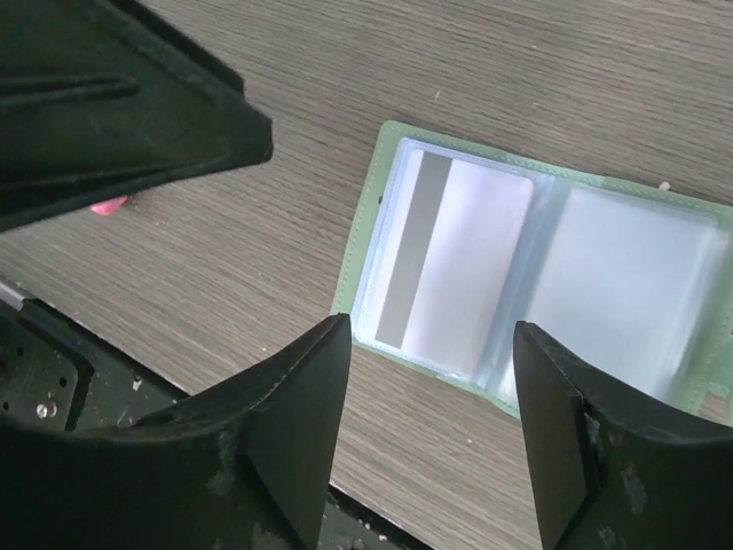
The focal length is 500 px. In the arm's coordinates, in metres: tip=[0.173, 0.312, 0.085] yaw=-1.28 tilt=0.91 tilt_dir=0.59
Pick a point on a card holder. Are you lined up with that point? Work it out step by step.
Card holder: pixel (499, 240)
Where the gripper would land if lowered straight down: (482, 313)
Gap right in the picture ~ 0.008 m
Gap up in the picture ~ 0.030 m
Picture right, in the arm's axes = (cos(yaw), sin(yaw)) = (cos(-1.28), sin(-1.28)) = (0.287, -0.958)
Picture up, in the arm's axes = (-sin(yaw), cos(yaw)) = (0.958, 0.287)
Move = gap right * picture right + gap up * picture up = 0.008 * (0.287, -0.958) + 0.030 * (0.958, 0.287) = (0.031, 0.001) m
Target = tip + move = (0.173, 0.312) + (0.031, 0.001) = (0.204, 0.313) m
Length of the move = sqrt(0.031**2 + 0.001**2) = 0.031 m
Lined up (within 0.02 m)? 0.031 >= 0.02, so no
